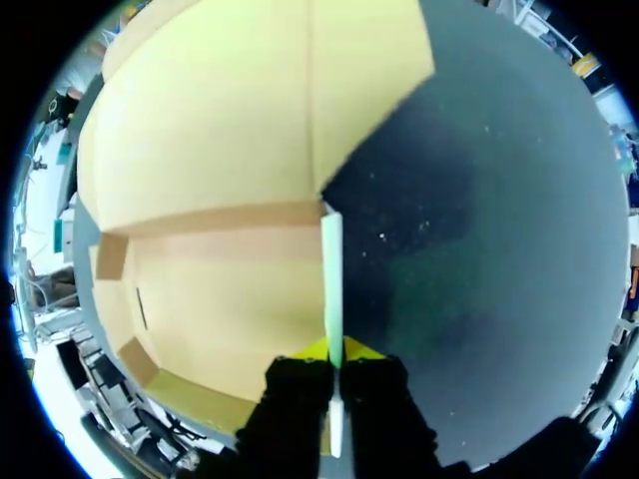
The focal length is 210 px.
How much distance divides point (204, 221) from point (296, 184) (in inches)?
2.61

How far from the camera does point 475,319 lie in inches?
4.05

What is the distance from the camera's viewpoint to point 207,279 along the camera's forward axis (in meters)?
0.122

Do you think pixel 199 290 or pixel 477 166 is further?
pixel 199 290

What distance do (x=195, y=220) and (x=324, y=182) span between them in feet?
0.295

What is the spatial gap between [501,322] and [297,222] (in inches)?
5.72

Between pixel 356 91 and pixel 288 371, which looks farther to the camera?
pixel 356 91

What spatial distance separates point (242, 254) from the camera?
116 mm

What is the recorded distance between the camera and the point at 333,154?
0.106m

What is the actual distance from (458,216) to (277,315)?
120mm

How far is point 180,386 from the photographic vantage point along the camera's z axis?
0.127 meters

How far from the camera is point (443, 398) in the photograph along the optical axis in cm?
10.9

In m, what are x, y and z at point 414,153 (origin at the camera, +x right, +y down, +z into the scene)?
(0.046, -0.058, 0.101)

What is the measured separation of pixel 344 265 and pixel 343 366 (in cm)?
5.3

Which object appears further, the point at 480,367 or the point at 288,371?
the point at 480,367

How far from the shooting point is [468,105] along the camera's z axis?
3.63 inches

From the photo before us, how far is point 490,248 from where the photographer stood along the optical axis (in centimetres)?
9.9

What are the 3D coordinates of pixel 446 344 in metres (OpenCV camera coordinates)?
(0.069, 0.054, 0.106)

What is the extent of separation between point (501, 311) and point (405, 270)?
0.076m

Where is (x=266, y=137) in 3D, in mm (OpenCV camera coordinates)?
(-41, -72, 107)

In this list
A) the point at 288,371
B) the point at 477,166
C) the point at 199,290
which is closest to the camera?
the point at 288,371

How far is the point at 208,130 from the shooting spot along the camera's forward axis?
0.111 metres

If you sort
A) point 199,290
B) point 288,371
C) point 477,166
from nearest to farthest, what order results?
1. point 288,371
2. point 477,166
3. point 199,290
